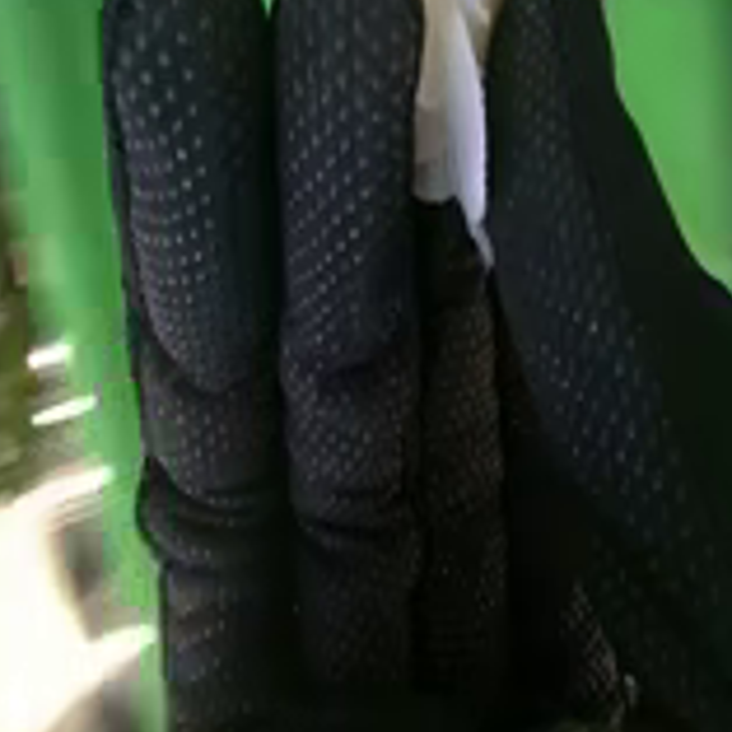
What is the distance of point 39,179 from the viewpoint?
115.6cm

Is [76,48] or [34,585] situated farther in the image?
[34,585]

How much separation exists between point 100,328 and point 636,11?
1234mm

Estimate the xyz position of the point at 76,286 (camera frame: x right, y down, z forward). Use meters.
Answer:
(-0.624, -0.096, 1.189)

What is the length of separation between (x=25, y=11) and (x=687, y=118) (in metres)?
1.413

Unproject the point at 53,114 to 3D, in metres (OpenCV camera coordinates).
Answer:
(-0.647, -0.295, 1.145)

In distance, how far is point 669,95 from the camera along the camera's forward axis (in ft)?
3.697

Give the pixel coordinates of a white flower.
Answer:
[449,34]

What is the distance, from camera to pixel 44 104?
1141 mm

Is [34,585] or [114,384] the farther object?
[34,585]

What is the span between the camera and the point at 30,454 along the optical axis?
108.49 inches

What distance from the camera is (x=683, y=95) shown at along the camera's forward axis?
112.4 centimetres

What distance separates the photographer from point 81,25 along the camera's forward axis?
44.68 inches

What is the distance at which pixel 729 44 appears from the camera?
42.66 inches

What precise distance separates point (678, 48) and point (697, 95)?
0.075 m

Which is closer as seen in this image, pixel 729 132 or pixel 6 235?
pixel 729 132

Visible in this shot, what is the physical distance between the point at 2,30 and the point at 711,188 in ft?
5.024

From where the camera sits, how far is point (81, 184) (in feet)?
3.828
